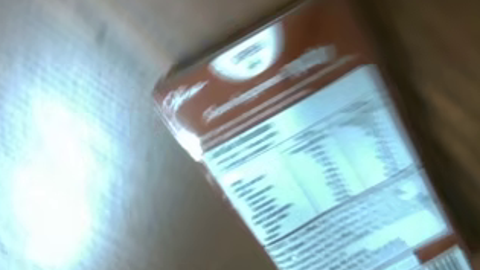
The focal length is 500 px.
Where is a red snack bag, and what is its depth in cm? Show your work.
Position in the image: (281, 113)
Edge pixels: (244, 222), (409, 140)
Size in pixels = √((409 - 244)² + (222 - 140)²) = 184 px
True size ≈ 7.0 cm
Distance from the camera = focal length × true size / size in pixels = 500 × 7.0 / 184 = 19.0 cm
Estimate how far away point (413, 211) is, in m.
0.196
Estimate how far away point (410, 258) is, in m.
0.203
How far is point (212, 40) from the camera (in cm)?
19.6
